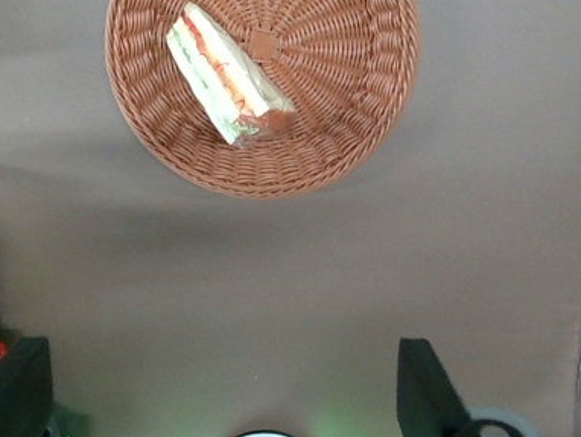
What's the actual width across the sandwich @ x=227, y=76?
A) 3.0 centimetres
B) 5.8 centimetres
B
Work out how far the basket @ x=262, y=38 is from the sandwich @ x=227, y=76.
A) 9.1 centimetres
B) 14.7 centimetres
A
Camera-to-sandwich @ x=227, y=76 range?
A) 13.8 centimetres
B) 26.7 centimetres
C) 51.4 centimetres
D) 7.2 centimetres
C
